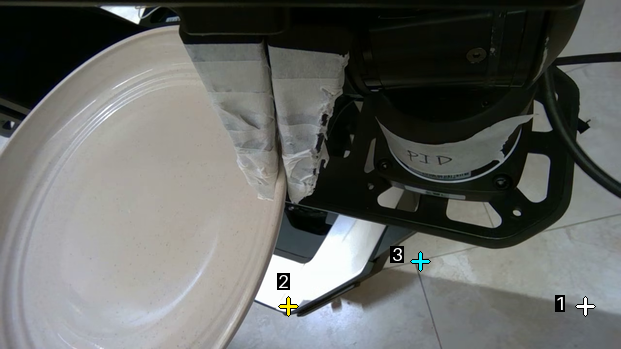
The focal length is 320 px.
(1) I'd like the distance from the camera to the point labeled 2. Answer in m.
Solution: I'd estimate 0.545 m.
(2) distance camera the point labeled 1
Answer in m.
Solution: 0.595 m or so.
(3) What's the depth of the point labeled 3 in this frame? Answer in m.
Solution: 0.734 m.
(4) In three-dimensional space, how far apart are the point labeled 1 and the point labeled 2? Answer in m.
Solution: I'd say 0.568 m.
